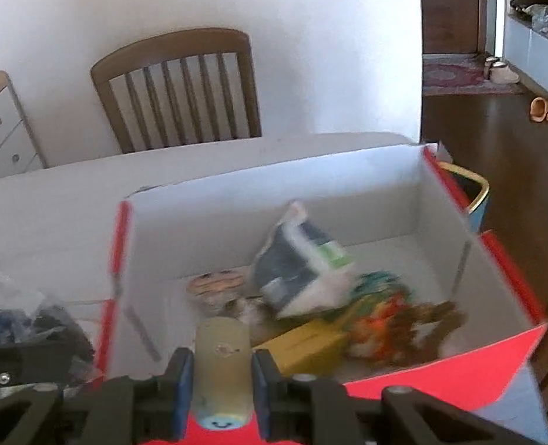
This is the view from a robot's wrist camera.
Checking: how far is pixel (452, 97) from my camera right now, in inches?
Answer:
around 92.9in
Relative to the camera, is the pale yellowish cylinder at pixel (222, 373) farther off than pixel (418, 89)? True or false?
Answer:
false
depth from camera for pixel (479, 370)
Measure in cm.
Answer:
around 23.8cm
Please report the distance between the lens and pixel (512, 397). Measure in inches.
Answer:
around 11.6in
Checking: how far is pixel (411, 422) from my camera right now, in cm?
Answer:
around 7.3cm
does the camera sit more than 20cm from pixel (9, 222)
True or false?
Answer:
true
